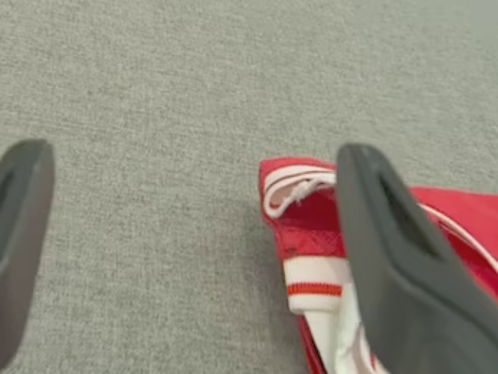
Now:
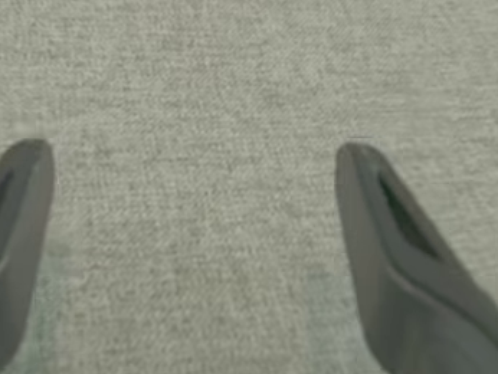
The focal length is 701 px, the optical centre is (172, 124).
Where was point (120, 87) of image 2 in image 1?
[196, 176]
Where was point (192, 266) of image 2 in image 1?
[223, 273]
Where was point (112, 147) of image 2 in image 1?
[189, 207]
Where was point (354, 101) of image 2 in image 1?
hidden
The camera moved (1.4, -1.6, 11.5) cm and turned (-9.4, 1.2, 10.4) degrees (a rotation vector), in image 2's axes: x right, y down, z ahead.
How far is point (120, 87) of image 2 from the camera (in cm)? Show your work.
Match in image 1: (196, 176)
Lens distortion: small
Without the rotation = (196, 176) rotated by (9.4, -1.2, -10.4) degrees = (180, 57)
Shift in x = 180 − 120 = 60 px
Pixels from centre = 180 − 172 = 8 px
Depth = (focal length × move right − pixels from centre × move ahead) ÷ shift = (701 × 1.4 − 8 × 11.5) ÷ 60 = (981.4 − 92) ÷ 60 = 889.4 ÷ 60 = 14.8 cm
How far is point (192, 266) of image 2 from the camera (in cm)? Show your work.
Match in image 1: (223, 273)
Lens distortion: small
Without the rotation = (223, 273) rotated by (9.4, -1.2, -10.4) degrees = (223, 146)
Shift in y = 146 − 266 = -120 px
Pixels from centre = 146 − 124 = 22 px
Depth = (focal length × move down − pixels from centre × move ahead) ÷ shift = (701 × (-1.6) − 22 × 11.5) ÷ (-120) = (-1121.6 − 253) ÷ (-120) = -1374.6 ÷ (-120) = 11.5 cm
